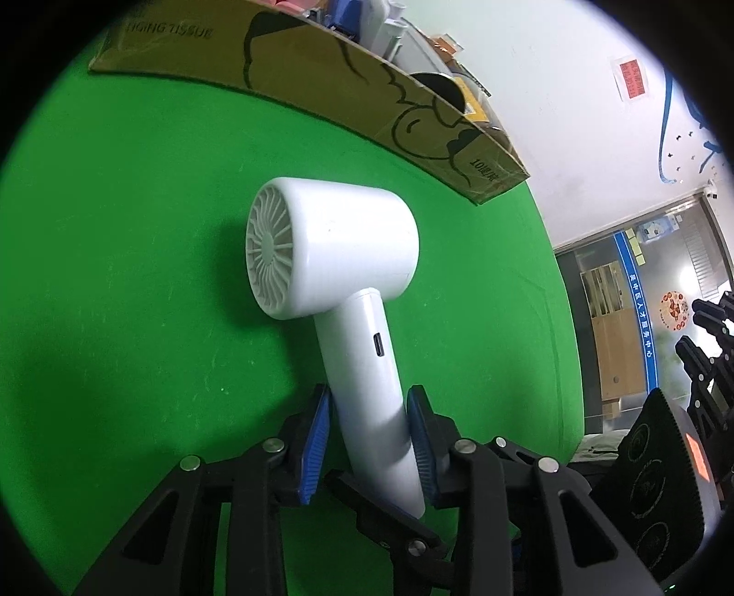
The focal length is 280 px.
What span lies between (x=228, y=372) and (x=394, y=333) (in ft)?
0.319

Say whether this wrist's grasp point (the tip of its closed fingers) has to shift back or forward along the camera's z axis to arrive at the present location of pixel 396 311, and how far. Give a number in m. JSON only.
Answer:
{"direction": "forward", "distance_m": 0.042}

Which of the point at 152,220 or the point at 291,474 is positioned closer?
the point at 291,474

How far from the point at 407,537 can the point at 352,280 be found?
3.87 inches

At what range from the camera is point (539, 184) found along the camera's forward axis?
47.44 inches

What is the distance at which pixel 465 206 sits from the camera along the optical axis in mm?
285

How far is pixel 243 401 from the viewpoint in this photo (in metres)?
0.105

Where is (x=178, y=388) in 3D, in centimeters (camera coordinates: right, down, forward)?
(-7.4, 2.7, 8.9)

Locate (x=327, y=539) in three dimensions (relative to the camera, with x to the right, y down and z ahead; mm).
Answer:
(-20, 110, 107)

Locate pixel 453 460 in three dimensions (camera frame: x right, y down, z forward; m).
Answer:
(0.025, 0.042, 0.072)

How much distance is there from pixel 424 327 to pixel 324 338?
0.306 ft

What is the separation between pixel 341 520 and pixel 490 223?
344 mm

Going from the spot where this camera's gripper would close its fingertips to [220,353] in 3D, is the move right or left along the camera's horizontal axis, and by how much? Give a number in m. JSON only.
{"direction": "left", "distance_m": 0.060}

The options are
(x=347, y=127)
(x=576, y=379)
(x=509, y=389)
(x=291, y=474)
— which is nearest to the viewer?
(x=291, y=474)

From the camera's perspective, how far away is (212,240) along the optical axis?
0.363 ft

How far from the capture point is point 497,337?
0.837 feet

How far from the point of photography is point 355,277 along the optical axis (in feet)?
0.326

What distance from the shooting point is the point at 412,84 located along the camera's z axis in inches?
5.36

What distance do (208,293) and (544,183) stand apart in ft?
5.410

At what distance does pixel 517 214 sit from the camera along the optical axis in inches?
17.14

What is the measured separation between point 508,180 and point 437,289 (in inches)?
6.15

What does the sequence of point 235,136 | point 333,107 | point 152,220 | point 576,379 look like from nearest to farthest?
1. point 152,220
2. point 235,136
3. point 333,107
4. point 576,379

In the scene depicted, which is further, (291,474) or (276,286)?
(276,286)

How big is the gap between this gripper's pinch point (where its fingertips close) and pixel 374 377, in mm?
29

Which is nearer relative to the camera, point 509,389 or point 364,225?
point 364,225

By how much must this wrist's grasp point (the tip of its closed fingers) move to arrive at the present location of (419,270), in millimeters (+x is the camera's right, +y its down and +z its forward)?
(36, -68, 67)

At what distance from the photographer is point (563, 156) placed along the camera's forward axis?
963mm
